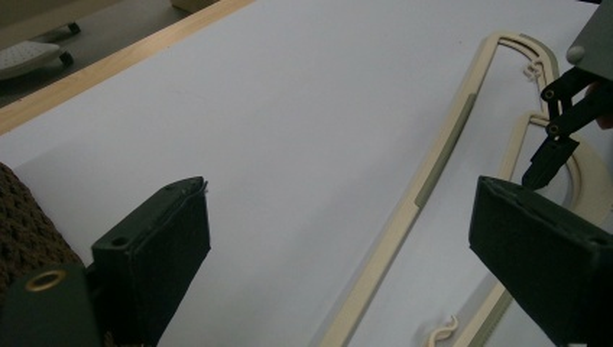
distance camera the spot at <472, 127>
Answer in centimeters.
It's 28.9 centimeters away.
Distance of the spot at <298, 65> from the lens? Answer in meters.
About 0.369 meters from the camera.
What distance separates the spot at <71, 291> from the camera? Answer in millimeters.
Estimated at 57 millimeters.
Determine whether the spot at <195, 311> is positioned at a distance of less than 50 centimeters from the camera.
Yes
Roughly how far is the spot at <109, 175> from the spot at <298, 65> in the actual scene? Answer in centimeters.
23.0 centimeters
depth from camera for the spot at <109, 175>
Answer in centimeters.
It's about 28.2 centimeters away.
